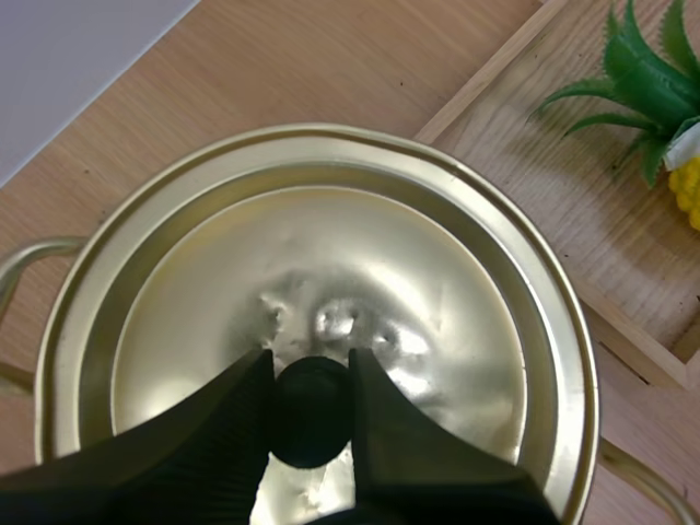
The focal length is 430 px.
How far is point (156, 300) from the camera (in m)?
0.142
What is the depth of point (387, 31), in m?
0.231
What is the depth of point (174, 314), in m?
0.142
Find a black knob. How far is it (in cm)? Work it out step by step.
Location: (311, 413)
Edges: (311, 357), (311, 468)
Size in the image = 468 - 357 = 111 px
Physical size ≈ 3.0 cm
Distance from the camera = focal length · physical size / size in the image = 430 · 3.0 / 111 = 11.6 cm
